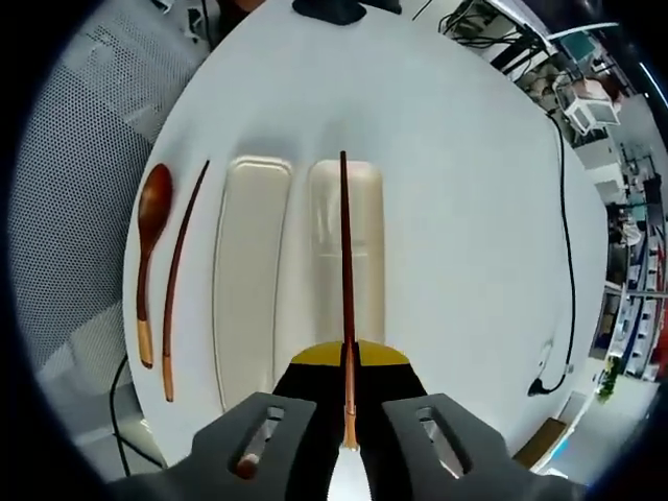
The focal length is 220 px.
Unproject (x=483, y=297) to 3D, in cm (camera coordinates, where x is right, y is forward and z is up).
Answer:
(14.2, 19.1, -5.6)

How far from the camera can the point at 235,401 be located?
0.141 m

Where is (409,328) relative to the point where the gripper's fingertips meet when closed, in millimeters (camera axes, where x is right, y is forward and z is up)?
(43, 45, -16)

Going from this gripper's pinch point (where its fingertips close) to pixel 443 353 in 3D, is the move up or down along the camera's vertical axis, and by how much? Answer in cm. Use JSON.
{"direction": "down", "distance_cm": 5.0}

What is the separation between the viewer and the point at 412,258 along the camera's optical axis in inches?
6.88

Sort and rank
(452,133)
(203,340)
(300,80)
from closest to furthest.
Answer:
(203,340)
(300,80)
(452,133)

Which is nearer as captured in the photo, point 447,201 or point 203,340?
point 203,340

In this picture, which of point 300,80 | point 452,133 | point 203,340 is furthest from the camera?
point 452,133

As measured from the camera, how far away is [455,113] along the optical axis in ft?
0.635

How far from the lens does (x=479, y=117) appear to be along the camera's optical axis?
0.662ft

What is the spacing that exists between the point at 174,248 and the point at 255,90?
155 mm

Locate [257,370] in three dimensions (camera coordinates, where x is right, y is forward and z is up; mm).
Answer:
(-71, 147, -102)

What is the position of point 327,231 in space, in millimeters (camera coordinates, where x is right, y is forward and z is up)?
(-13, 161, 9)

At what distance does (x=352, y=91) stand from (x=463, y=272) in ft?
0.655

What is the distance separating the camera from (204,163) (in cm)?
14.5

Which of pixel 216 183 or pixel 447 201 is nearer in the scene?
pixel 216 183

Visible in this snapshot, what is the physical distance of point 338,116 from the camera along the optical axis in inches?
6.58

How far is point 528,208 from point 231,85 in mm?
369

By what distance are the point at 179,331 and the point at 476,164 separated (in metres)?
0.325

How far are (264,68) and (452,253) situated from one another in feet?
0.832

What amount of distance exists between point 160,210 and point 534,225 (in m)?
0.410

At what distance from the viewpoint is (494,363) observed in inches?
7.74

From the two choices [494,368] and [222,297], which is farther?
[494,368]

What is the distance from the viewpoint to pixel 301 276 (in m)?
0.157

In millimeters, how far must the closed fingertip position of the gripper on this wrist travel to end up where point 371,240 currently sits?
69

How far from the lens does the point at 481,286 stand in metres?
0.190

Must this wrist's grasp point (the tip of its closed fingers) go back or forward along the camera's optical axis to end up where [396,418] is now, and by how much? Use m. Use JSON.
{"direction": "back", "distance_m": 0.076}
